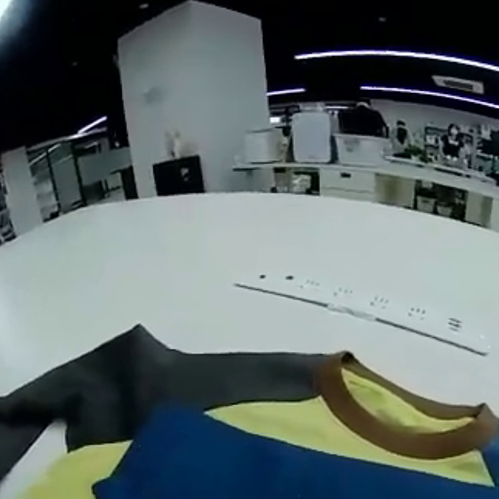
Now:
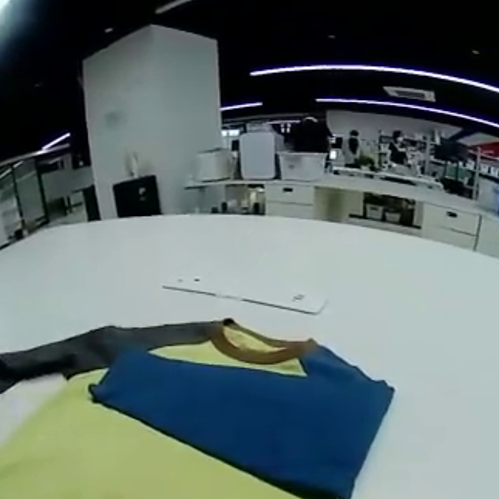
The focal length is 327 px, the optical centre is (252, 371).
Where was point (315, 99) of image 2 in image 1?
[361, 87]
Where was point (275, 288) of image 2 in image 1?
[405, 302]
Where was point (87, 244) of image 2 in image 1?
[125, 226]
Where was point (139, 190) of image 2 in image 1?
[182, 171]
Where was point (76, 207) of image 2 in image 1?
[114, 191]
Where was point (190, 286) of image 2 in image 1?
[281, 288]
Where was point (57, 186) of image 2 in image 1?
[95, 168]
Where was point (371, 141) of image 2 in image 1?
[417, 132]
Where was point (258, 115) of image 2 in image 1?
[303, 100]
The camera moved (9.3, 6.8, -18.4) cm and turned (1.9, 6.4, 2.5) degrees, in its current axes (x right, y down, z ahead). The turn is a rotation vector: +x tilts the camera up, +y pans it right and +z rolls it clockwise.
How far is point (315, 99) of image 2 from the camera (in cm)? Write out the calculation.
Same point in image 1: (361, 87)
Lens distortion: too large to triangulate
Depth: about 431.8 cm
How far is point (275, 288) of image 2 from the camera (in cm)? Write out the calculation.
Same point in image 1: (405, 302)
Lens distortion: too large to triangulate
Depth: about 54.0 cm
